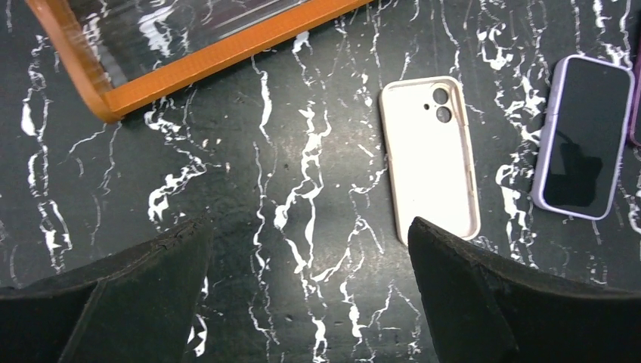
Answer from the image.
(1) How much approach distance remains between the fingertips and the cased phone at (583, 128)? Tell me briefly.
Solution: Estimated 0.155m.
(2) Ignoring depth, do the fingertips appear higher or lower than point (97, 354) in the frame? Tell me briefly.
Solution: In the frame, the fingertips appear higher than point (97, 354).
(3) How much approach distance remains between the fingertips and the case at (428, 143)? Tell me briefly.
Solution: Estimated 0.140m.
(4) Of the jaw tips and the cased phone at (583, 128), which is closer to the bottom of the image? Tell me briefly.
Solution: The jaw tips are closer to the bottom edge than the cased phone at (583, 128).
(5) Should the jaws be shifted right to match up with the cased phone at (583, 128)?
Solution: yes
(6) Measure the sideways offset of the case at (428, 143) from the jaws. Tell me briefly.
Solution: Close to 0.107m to the right.
